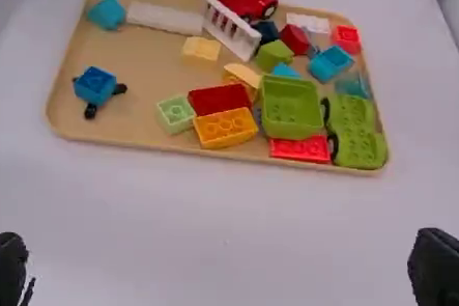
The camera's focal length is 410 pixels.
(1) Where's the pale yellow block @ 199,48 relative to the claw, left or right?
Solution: left
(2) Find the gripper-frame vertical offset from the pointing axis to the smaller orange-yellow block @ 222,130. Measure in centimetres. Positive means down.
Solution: +13.5
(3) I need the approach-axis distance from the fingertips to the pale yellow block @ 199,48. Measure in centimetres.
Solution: 40.5
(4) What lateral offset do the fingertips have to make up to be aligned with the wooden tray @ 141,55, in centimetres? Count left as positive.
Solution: +9.6
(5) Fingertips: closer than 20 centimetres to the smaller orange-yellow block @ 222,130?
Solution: No
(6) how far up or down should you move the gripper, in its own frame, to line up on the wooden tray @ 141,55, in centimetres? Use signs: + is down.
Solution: +9.0
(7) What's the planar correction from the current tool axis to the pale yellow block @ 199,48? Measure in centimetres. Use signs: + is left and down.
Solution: (+2.5, +8.2)
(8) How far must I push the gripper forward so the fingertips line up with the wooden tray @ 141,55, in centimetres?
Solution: 40.2
